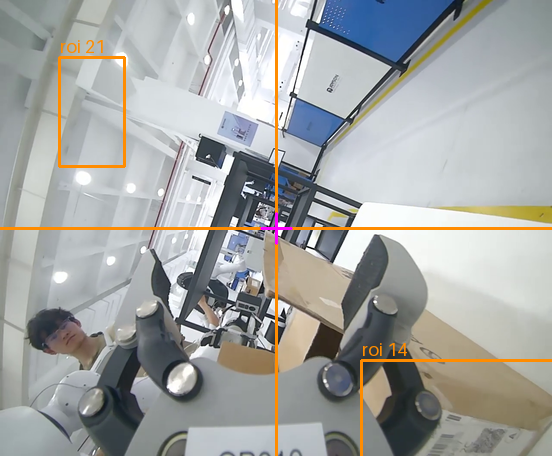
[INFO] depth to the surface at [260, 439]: 1.9 inches
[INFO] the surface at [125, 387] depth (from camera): 2.6 inches
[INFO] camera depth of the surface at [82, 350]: 33.4 inches
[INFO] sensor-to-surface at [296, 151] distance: 138.7 inches
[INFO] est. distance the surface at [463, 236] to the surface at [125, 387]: 16.5 inches
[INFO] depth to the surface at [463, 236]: 12.1 inches
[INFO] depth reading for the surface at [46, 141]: 114.5 inches
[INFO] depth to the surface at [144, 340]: 2.6 inches
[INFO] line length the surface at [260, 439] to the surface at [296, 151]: 147.1 inches
